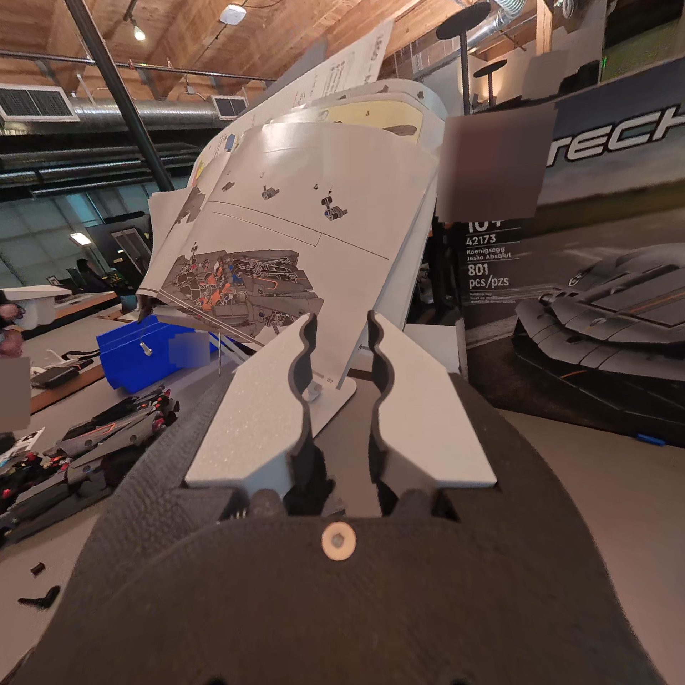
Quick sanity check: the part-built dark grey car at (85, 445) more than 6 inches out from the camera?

yes

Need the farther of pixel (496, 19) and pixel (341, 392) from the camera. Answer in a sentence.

Pixel (496, 19) is farther.

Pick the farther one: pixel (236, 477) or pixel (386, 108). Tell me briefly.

Farther: pixel (386, 108)

